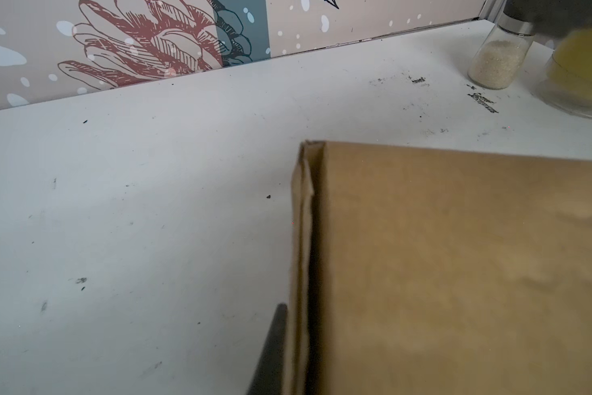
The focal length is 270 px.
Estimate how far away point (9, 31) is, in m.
0.330
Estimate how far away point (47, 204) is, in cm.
24.7
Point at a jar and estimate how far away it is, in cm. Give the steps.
Location: (497, 62)
Edge pixels: (484, 41), (521, 64)
Span in the image = sqrt((521 - 484)**2 + (64 - 41)**2) = 44 px
Physical span ~ 5.9 cm
Distance from the camera = focal length * physical span / span in the image = 270 * 5.9 / 44 = 36.2 cm
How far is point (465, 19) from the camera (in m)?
0.657
